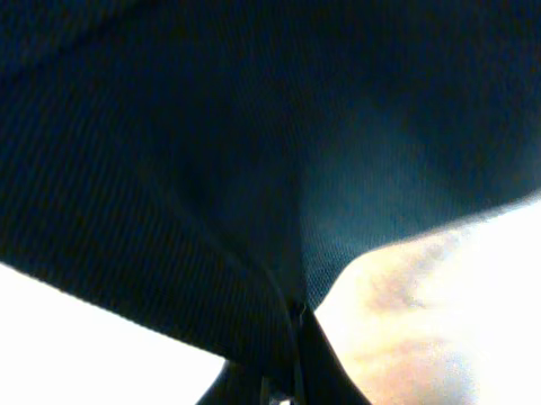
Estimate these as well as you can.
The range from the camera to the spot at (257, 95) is 10.1 cm.
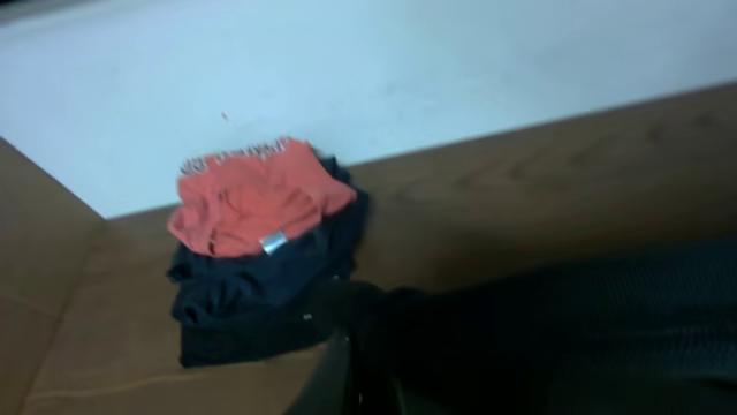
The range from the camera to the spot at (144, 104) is 58.3 cm.
